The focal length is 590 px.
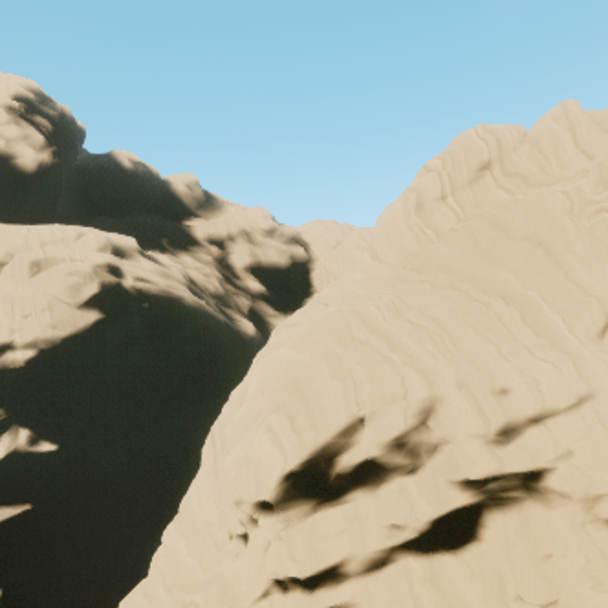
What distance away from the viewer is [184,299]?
2779 inches

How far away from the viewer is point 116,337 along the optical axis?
210 feet

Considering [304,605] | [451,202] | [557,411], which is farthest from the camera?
[451,202]

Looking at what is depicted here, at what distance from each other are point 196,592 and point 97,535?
102 ft

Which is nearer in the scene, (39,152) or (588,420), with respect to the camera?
(588,420)

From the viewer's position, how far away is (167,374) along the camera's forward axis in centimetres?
6859

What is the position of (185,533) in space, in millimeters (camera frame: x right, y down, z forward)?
(-7503, 14764, 35898)

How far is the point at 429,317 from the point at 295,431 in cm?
817

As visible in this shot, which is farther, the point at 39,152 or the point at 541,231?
the point at 39,152

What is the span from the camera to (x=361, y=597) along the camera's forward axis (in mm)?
24248

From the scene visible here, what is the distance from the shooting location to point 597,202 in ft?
97.5

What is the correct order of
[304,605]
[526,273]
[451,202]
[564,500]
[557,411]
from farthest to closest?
1. [451,202]
2. [526,273]
3. [304,605]
4. [557,411]
5. [564,500]

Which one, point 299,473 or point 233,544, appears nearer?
point 299,473

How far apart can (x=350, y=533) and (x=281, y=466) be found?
4.35m

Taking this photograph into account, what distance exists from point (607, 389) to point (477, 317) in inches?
255

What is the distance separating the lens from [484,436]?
912 inches

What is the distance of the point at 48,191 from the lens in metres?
83.8

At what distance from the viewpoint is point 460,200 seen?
36259mm

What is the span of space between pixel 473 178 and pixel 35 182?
210ft

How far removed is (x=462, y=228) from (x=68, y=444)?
4380 cm

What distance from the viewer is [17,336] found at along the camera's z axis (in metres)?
57.6

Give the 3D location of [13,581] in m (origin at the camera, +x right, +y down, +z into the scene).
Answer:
(-26.56, 25.59, 51.67)

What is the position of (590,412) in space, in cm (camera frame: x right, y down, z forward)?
(1167, 450, 2287)
